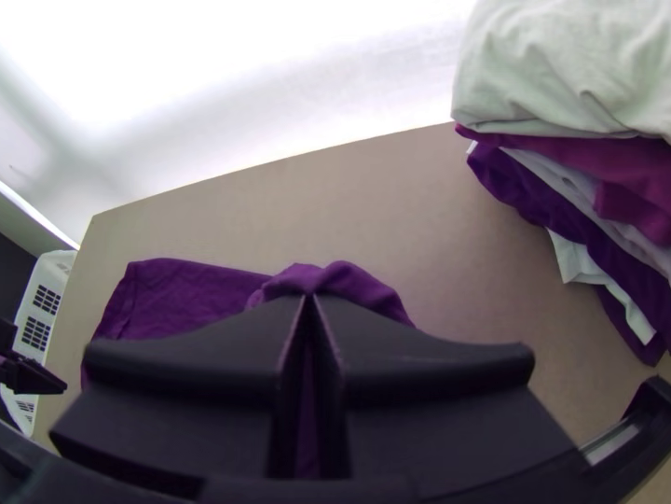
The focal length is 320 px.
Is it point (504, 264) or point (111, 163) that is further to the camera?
point (111, 163)

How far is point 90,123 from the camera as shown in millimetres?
472

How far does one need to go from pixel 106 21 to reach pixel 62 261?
0.782 m

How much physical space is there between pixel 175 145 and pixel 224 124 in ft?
0.408

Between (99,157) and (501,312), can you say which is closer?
(501,312)

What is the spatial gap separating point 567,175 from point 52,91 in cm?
79.4

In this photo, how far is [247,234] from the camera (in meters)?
0.434

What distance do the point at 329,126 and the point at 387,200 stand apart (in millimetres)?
201

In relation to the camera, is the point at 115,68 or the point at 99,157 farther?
the point at 99,157

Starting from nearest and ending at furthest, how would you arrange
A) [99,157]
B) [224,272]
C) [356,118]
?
1. [224,272]
2. [356,118]
3. [99,157]

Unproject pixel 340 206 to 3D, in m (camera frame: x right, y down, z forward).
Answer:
(0.007, -0.056, 0.398)

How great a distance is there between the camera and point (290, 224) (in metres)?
0.415

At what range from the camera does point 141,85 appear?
0.414 m

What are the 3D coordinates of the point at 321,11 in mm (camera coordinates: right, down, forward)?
(-12, -311, 332)

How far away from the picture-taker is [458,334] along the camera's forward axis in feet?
0.921

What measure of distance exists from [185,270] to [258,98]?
0.953 feet

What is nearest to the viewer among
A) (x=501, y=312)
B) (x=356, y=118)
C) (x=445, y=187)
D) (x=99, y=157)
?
(x=501, y=312)

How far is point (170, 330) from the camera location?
399 millimetres

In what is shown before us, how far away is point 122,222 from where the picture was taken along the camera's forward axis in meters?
0.592

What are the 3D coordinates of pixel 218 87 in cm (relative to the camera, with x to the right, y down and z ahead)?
(-18.3, -25.7, 43.3)

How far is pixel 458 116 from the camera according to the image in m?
0.214

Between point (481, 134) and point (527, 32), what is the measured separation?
9.2cm

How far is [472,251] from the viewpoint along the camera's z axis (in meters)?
0.311
